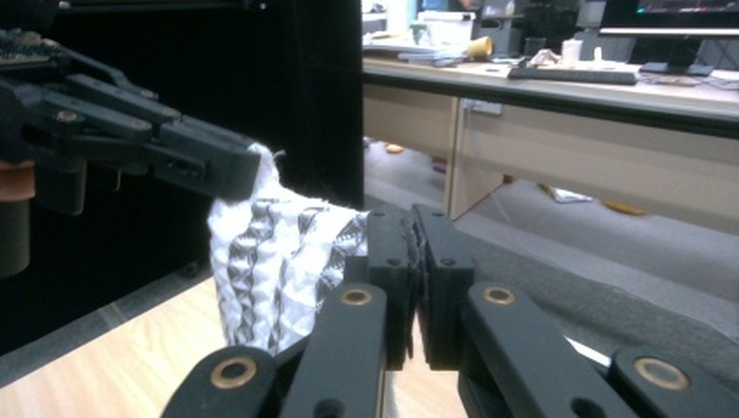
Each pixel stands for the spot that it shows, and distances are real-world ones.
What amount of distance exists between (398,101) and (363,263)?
1.78 metres

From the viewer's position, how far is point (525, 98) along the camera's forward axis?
981 mm

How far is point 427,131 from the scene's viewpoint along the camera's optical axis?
1.75 metres

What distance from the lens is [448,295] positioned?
7.7cm

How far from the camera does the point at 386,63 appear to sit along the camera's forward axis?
5.477ft

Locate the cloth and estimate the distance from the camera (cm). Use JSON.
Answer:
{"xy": [269, 253], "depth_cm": 14.6}

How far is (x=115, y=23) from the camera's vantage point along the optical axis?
100.8cm

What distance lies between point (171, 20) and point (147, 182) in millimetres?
490

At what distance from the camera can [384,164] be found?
8.001 ft

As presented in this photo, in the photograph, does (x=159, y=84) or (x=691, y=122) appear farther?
(x=159, y=84)

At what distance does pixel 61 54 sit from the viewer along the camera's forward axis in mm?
167

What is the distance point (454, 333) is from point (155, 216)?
4.490 ft

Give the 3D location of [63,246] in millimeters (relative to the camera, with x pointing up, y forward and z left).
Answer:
(-110, 1090, 886)

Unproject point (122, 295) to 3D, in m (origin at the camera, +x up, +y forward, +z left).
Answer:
(-0.291, 1.263, 0.826)

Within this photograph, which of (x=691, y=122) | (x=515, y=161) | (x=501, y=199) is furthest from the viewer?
(x=501, y=199)

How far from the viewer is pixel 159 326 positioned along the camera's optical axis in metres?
0.54

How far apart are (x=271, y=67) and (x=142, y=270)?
83.5 centimetres

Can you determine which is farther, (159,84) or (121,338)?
(159,84)
